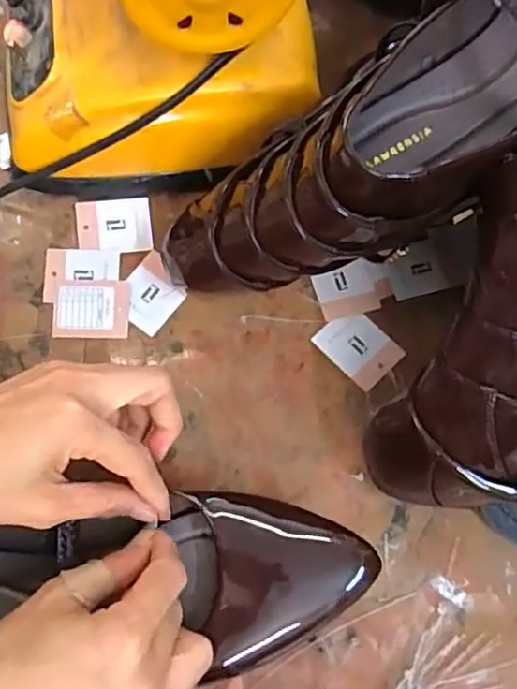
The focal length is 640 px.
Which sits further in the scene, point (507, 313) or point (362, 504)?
point (362, 504)

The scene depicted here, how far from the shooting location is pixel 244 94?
393 mm

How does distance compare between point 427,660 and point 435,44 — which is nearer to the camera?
point 435,44

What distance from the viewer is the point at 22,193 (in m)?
0.437

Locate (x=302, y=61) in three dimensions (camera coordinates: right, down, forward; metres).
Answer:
(0.027, -0.175, 0.398)

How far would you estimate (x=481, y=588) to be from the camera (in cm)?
38.4

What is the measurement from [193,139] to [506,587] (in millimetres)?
335

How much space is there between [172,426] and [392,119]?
19.2 cm

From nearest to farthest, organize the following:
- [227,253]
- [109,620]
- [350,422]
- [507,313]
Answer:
[109,620] → [507,313] → [227,253] → [350,422]

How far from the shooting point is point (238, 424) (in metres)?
0.399

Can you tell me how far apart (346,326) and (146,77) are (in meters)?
0.199

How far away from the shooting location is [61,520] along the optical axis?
0.298 m

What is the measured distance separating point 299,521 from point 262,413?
0.084m

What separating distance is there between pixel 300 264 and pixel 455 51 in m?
0.130

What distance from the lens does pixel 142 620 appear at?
264 millimetres

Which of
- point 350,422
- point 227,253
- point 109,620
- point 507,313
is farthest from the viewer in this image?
point 350,422

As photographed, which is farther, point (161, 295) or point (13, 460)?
point (161, 295)

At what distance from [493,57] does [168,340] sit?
0.799 feet

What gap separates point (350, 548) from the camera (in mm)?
336

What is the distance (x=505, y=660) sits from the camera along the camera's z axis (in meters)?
0.370

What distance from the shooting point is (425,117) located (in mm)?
328

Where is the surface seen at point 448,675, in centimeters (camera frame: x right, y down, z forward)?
(10.7, 18.7, 36.3)

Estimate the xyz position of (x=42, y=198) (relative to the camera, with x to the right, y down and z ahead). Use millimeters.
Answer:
(-151, -101, 441)
